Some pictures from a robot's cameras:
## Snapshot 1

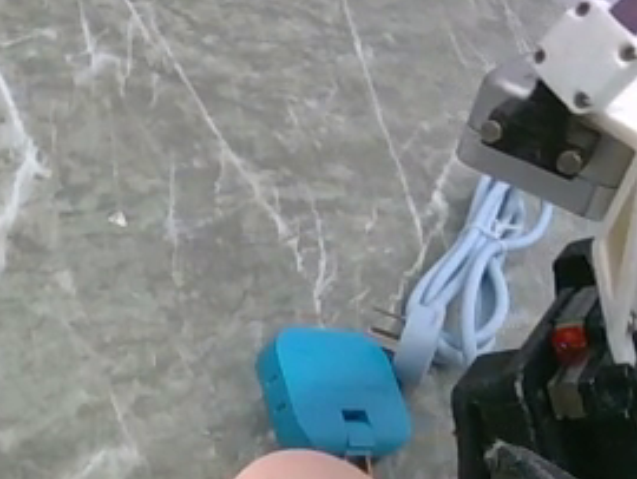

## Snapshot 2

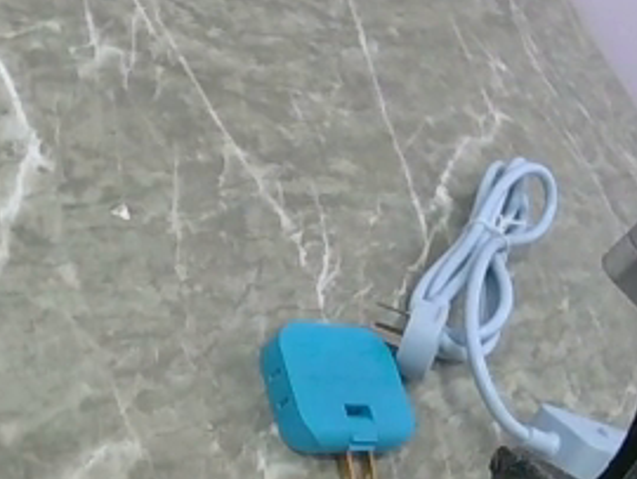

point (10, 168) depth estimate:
36.6 cm
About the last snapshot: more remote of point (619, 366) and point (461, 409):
Point (619, 366)
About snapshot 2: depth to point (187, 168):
43.3 cm
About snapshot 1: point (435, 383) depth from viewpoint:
45.8 cm
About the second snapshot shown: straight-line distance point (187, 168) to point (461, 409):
17.7 cm
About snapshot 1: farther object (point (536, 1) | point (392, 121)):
Point (536, 1)
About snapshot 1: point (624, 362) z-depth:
21.2 cm
